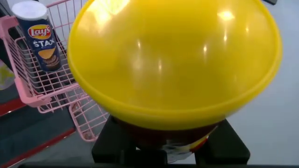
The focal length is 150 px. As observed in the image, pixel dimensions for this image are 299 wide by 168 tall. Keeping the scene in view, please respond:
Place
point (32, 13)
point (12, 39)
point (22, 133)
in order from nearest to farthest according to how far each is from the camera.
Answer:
point (32, 13)
point (12, 39)
point (22, 133)

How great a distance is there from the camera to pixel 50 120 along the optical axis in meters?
0.890

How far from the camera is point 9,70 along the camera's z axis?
1.760 feet

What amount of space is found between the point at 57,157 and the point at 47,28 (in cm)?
83.2

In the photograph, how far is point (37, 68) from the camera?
502 mm

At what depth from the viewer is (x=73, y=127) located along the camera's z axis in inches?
35.49

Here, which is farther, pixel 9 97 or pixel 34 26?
pixel 9 97

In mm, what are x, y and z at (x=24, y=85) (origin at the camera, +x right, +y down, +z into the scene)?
(-293, -2, 363)

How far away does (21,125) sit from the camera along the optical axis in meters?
0.858

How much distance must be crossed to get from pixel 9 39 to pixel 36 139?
628mm

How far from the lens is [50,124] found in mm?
883

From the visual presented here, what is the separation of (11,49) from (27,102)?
0.182 m

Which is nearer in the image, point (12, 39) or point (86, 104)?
point (12, 39)

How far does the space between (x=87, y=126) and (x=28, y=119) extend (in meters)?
0.321

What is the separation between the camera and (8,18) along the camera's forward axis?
448mm

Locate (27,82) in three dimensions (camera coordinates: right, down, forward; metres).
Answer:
(-0.310, -0.010, 0.396)

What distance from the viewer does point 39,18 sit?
35.6cm

